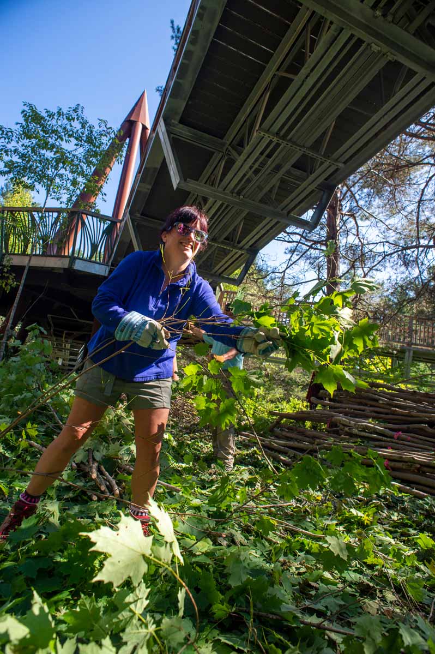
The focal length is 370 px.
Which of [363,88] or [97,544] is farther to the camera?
[363,88]

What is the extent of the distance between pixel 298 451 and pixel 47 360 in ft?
12.2

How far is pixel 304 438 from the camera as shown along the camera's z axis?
4824 mm

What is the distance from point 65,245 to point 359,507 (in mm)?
7551

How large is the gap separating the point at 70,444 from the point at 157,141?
17.8 ft

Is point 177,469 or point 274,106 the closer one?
point 177,469

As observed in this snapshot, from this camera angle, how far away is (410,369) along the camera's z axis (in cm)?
1361

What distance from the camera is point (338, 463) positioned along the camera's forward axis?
1.79 m

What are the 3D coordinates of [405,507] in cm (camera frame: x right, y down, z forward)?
(167, 160, 327)

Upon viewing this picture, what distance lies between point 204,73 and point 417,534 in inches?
210

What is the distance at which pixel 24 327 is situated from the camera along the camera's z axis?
386 inches

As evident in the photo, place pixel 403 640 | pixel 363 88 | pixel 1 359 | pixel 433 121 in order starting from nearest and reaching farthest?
pixel 403 640 → pixel 363 88 → pixel 1 359 → pixel 433 121

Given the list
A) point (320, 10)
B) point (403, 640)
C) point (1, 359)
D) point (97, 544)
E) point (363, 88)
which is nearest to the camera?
point (97, 544)

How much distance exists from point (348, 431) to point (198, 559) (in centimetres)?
344

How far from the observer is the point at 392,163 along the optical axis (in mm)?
9861

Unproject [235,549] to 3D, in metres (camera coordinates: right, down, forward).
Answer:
(0.09, 1.12, 1.86)

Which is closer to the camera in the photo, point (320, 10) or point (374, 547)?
point (374, 547)

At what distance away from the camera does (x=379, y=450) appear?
4.08 m

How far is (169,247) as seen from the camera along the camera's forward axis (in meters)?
2.13

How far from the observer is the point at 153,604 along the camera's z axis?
1336 millimetres

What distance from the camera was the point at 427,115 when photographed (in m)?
9.24

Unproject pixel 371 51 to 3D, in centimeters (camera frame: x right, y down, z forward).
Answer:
(155, -276, 370)

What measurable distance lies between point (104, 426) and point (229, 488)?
4.69 ft
